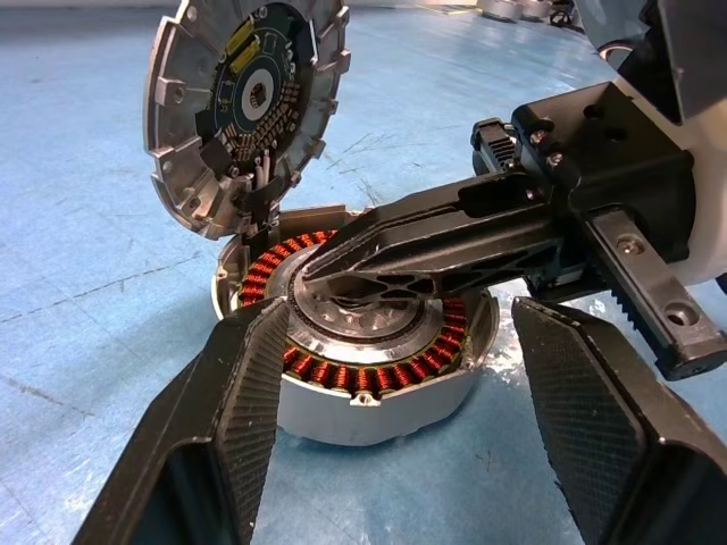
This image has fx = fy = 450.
What is the true 3D distance from point (475, 309) to point (570, 311)?
roughly 2.3 inches
What is the true 3D distance from point (442, 411) to point (47, 253)?
roughly 6.6 inches
What is the true 3D distance from point (186, 92) to point (236, 207)?
roughly 1.7 inches
what is distance of point (475, 309) to the camera
roughly 5.9 inches
the depth at point (186, 92)?
roughly 4.2 inches
What depth would a depth sensor at the camera report for point (570, 311)?
roughly 3.6 inches
